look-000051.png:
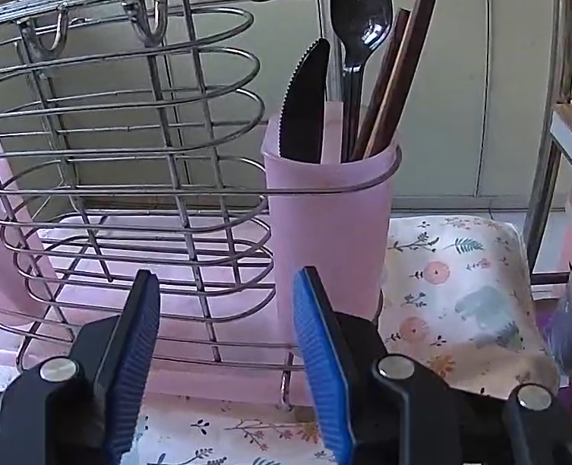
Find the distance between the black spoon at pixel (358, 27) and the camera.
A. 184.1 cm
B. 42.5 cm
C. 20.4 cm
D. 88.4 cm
C
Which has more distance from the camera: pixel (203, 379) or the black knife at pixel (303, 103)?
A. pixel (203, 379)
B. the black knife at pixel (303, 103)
A
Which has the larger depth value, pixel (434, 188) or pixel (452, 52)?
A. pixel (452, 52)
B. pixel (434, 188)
B
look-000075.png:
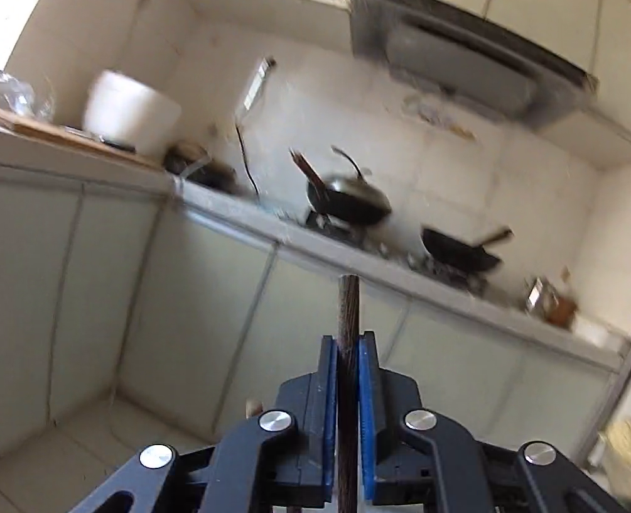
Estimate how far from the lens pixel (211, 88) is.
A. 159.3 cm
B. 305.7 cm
A
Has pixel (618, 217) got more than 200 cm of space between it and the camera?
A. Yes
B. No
B
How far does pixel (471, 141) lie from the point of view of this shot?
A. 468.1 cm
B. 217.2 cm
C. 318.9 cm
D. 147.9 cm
D
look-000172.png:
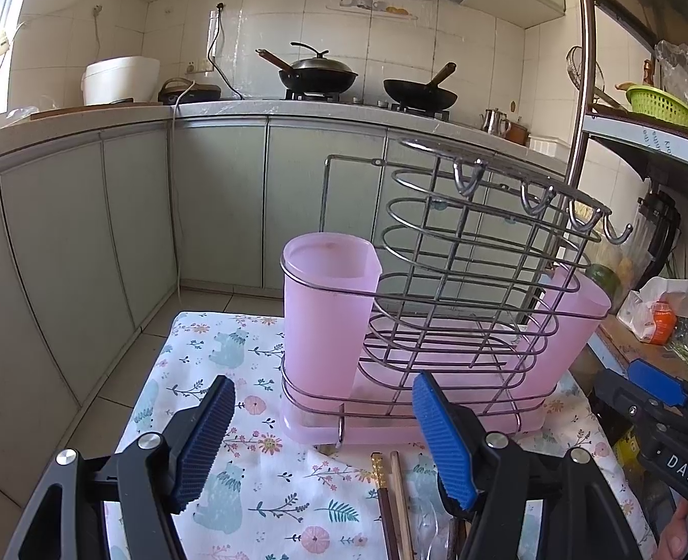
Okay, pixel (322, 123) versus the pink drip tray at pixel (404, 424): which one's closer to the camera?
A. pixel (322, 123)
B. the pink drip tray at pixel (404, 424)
B
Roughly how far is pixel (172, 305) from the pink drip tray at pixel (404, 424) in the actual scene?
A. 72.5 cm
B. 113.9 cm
B
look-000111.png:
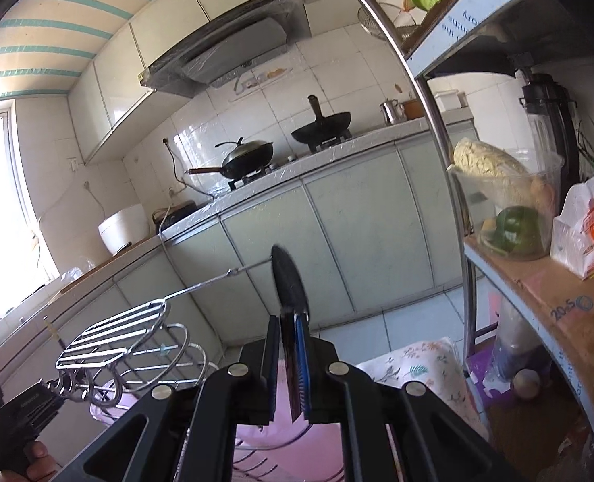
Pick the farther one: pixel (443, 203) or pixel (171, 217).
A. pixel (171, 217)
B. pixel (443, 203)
A
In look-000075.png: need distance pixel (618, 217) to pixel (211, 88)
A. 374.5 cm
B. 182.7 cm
B
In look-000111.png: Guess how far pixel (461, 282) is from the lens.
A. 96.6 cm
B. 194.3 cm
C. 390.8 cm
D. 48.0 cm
A
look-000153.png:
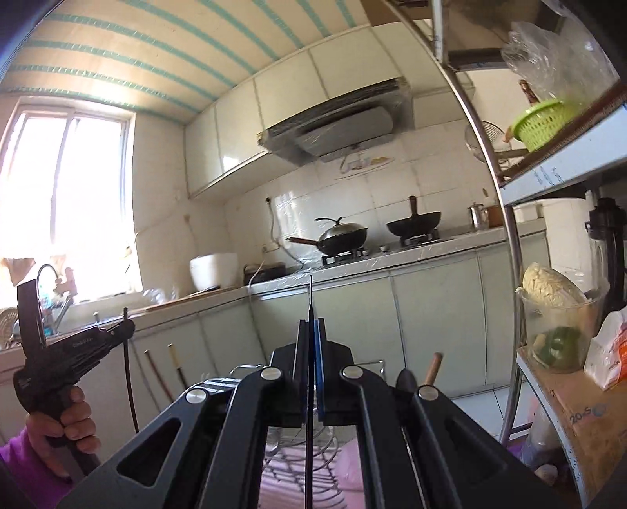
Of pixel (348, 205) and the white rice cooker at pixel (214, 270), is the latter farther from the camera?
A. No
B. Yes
A
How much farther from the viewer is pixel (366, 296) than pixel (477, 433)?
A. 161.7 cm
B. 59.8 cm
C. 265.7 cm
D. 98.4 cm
D
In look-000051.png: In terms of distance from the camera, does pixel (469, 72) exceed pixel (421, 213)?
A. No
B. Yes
A
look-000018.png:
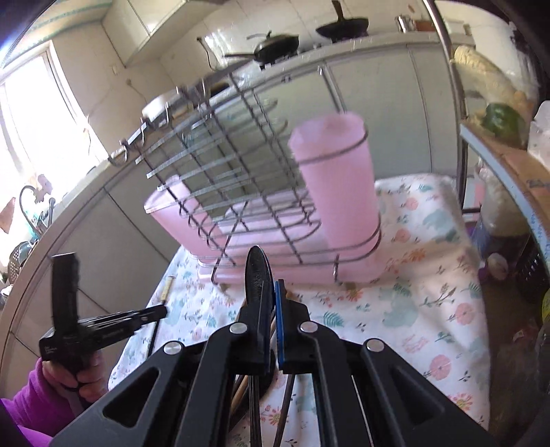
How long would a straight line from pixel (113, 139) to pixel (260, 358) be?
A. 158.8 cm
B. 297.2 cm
A
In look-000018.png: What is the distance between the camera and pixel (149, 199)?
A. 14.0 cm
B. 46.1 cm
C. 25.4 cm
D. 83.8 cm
C
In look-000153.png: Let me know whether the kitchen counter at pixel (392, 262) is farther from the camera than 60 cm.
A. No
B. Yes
B
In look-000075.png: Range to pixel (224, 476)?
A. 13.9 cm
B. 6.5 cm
B
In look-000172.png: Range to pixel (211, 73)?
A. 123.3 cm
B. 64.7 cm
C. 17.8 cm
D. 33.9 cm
A
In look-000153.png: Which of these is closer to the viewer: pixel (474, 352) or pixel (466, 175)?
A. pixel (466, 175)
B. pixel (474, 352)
B
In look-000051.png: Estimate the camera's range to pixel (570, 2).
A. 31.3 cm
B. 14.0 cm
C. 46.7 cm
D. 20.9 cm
C
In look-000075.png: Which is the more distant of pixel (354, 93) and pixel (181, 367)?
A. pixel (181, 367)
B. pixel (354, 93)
B
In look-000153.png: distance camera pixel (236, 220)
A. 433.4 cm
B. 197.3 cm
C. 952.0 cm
B
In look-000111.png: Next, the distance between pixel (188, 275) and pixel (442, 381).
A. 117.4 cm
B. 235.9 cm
A
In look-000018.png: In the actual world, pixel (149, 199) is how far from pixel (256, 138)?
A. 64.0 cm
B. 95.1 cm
B
